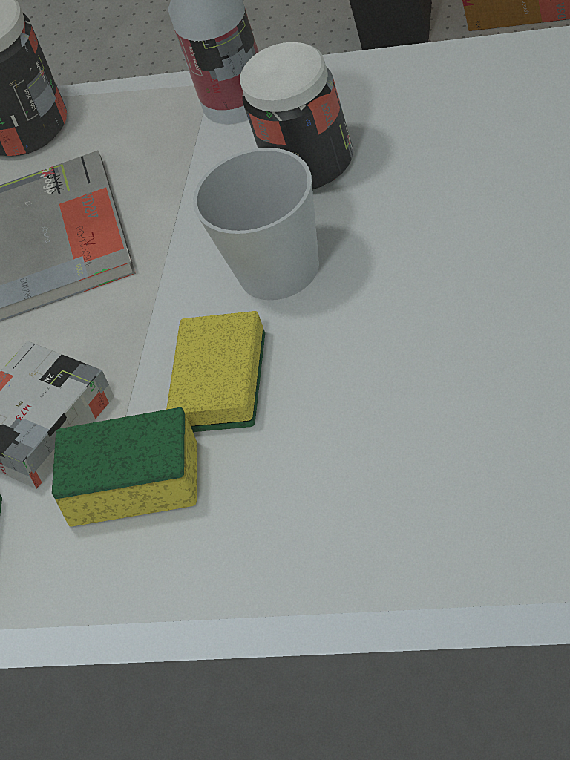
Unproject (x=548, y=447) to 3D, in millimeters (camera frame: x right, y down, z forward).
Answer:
(173, 45, 1308)

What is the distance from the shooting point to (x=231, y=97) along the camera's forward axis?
1.58 meters

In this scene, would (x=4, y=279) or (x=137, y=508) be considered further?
(x=4, y=279)

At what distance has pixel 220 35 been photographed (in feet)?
5.03

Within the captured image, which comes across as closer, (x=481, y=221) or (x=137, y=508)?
(x=137, y=508)

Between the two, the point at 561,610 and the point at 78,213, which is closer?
the point at 561,610

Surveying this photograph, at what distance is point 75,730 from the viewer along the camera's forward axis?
2.904ft

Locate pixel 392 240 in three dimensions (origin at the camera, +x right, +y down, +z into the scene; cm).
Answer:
(8.0, -10.3, 146.9)

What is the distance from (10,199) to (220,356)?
0.28m

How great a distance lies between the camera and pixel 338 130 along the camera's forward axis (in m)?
1.50

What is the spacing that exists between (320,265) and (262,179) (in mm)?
76

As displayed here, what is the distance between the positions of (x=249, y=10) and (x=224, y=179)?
1.84 meters

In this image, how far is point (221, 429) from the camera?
1.38m

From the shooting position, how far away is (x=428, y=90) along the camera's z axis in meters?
1.57

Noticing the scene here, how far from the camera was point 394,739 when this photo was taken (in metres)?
0.86

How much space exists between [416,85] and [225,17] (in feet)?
0.54

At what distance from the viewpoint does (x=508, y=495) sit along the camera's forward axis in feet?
4.23
